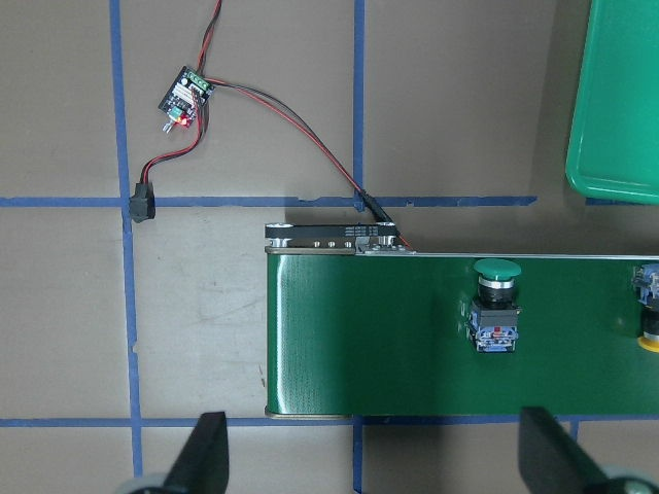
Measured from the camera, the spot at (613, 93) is 19.0 in away.
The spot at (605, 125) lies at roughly 19.1 in from the camera.
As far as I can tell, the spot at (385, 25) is 18.6 in from the camera.
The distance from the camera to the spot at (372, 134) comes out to 19.1 in.
